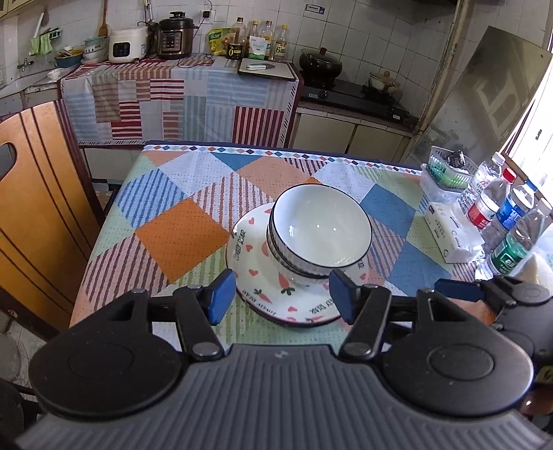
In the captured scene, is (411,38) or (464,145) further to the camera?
(411,38)

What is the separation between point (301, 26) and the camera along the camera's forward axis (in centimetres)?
126.4

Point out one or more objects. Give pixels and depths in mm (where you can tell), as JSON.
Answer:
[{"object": "small basket", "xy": [446, 171], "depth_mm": 516}, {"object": "wooden chair", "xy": [38, 208]}, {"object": "tissue pack", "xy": [449, 235], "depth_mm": 430}]

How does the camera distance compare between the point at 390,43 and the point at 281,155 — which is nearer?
the point at 281,155

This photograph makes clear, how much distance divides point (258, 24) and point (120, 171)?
3.981ft

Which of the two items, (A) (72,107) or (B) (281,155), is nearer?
(B) (281,155)

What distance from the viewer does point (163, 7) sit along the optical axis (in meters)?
1.051

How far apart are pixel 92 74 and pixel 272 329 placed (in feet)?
4.705

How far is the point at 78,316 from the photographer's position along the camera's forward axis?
0.251m

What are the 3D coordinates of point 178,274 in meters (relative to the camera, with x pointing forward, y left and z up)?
(0.341, 0.144, -0.087)

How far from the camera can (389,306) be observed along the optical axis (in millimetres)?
90

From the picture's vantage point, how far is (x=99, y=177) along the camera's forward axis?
1.351 metres

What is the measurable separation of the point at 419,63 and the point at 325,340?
5.559ft

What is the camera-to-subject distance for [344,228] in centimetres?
30.0

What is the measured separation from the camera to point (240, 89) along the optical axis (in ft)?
3.719

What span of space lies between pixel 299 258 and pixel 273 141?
3.883 feet

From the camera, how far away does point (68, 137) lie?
15.83 inches

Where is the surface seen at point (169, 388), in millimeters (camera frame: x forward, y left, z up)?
(44, 24, -39)
